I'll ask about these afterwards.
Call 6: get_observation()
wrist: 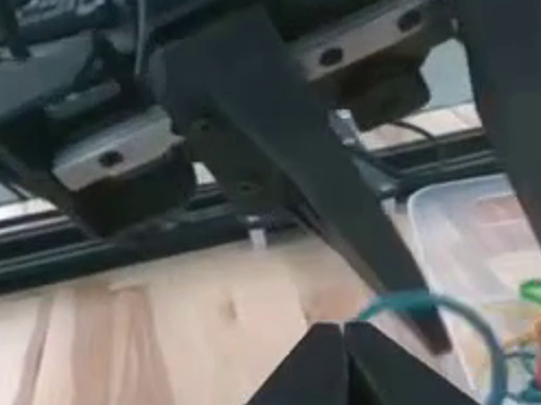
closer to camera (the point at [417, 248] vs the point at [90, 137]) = The point at [90, 137]
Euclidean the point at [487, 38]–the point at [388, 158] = 490 mm
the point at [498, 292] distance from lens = 453 mm
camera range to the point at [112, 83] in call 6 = 172 mm
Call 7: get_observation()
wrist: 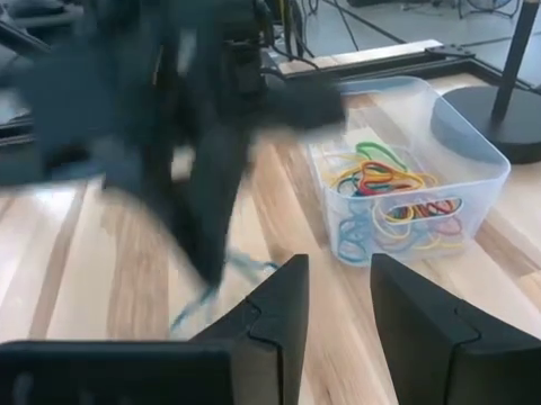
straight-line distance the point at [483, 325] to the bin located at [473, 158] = 323 mm
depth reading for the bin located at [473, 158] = 336 mm
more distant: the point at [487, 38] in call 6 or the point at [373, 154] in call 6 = The point at [373, 154] in call 6
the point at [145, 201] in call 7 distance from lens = 194 mm
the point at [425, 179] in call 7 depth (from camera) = 374 mm
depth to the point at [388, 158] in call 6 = 624 mm
